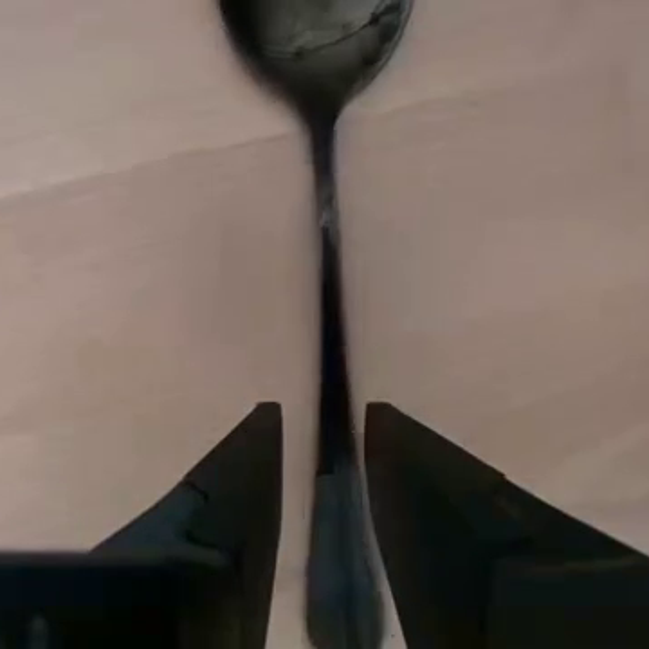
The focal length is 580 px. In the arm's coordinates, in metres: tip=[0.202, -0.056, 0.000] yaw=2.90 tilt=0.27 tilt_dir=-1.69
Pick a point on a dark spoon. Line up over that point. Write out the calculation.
Dark spoon: at (323, 215)
Spot straight below the gripper: (324, 396)
Offset right in the picture ~ -0.001 m
Offset up in the picture ~ 0.042 m
Picture right, in the arm's axes = (cos(yaw), sin(yaw)) = (cos(2.90), sin(2.90)) = (-0.971, 0.239)
Picture up, in the arm's axes = (-sin(yaw), cos(yaw)) = (-0.239, -0.971)
Move = offset right * picture right + offset up * picture up = -0.001 * (-0.971, 0.239) + 0.042 * (-0.239, -0.971) = (-0.009, -0.041) m
Target = tip + move = (0.202, -0.056) + (-0.009, -0.041) = (0.193, -0.097) m
Length of the move = sqrt((-0.009)**2 + (-0.041)**2) = 0.042 m
Lined up already (within 0.02 m)? 0.042 >= 0.02, so no
